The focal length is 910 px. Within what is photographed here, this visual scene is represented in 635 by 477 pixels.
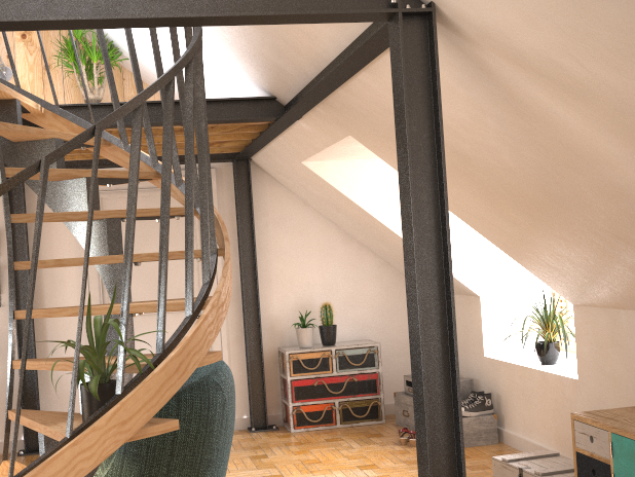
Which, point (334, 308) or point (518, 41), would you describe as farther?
point (334, 308)

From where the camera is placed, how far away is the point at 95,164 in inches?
135

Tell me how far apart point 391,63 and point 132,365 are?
1588mm

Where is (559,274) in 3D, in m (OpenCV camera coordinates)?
(1.39, 0.21, 5.32)

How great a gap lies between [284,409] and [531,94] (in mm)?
5059

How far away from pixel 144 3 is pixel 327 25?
1.18 meters

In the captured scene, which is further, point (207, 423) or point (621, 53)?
point (207, 423)

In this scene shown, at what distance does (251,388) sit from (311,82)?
11.9 feet

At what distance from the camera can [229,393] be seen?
4.76 m

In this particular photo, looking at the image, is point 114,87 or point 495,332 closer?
point 114,87

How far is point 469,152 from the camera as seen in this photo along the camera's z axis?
14.6 ft

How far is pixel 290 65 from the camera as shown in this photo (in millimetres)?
4953

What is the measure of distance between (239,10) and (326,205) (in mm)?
4496

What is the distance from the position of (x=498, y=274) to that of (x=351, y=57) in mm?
3588

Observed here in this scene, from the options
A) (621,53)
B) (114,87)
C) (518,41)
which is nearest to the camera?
(621,53)

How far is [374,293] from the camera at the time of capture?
325 inches

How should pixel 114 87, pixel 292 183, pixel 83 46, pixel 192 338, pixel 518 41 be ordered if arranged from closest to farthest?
pixel 518 41 < pixel 192 338 < pixel 114 87 < pixel 83 46 < pixel 292 183

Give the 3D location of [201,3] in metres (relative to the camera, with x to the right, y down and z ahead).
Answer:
(-0.40, -0.82, 3.19)

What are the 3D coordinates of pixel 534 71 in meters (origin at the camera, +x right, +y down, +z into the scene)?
(0.77, -0.59, 3.31)

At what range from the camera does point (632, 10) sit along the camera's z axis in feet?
8.65

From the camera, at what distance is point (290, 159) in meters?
6.99

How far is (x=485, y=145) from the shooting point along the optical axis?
4238 mm

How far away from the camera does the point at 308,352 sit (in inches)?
304
